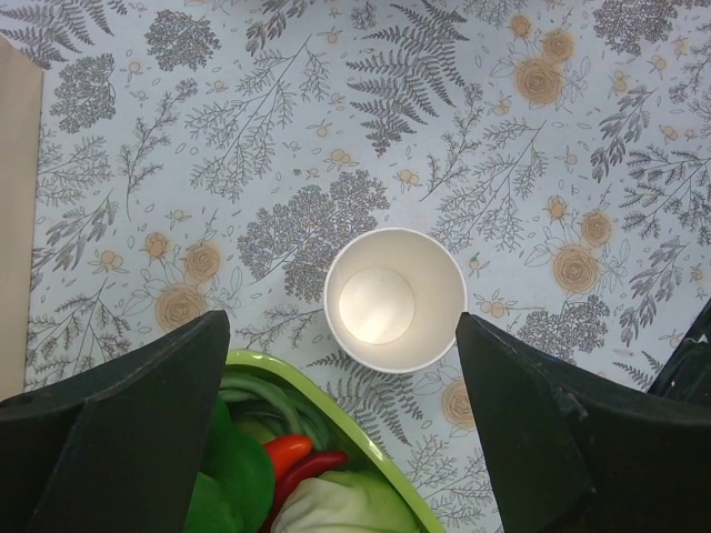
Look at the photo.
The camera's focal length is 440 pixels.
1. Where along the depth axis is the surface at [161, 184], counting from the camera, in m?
Estimated at 0.354 m.
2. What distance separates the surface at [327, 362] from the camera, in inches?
Estimated at 13.5 in.
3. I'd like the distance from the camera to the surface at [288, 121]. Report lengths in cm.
36.8 cm, roughly.
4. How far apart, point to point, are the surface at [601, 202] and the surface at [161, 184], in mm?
Roughly 375 mm.
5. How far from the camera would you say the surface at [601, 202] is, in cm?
Maybe 37.8 cm.
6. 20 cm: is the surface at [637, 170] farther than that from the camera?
Yes.
